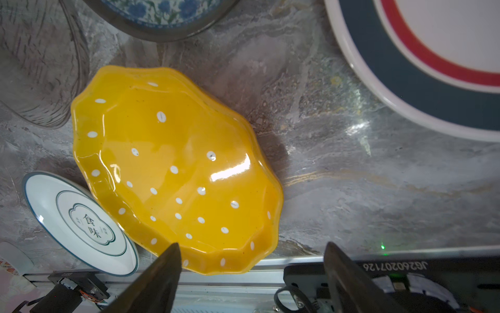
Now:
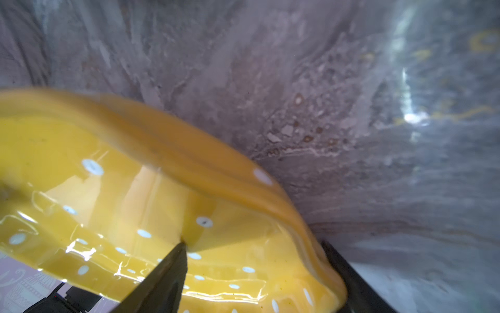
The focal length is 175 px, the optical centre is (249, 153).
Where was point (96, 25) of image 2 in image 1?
[134, 54]
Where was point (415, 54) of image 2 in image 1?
[312, 84]
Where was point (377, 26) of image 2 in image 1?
[297, 71]
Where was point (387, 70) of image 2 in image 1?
[303, 90]
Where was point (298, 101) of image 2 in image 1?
[264, 104]
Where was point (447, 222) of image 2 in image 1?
[340, 166]
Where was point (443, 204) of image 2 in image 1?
[336, 156]
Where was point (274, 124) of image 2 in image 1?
[252, 117]
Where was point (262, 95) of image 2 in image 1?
[245, 101]
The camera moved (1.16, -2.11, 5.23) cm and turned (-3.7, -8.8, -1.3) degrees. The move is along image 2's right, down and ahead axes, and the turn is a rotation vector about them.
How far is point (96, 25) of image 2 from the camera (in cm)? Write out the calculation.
Same point in image 1: (134, 54)
Lens distortion: small, but non-square pixels can throw off triangulation
Depth by eye ~ 8.6 cm
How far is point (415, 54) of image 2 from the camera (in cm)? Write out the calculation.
Same point in image 1: (312, 84)
Lens distortion: small, but non-square pixels can throw off triangulation
Depth by eye ~ 4.8 cm
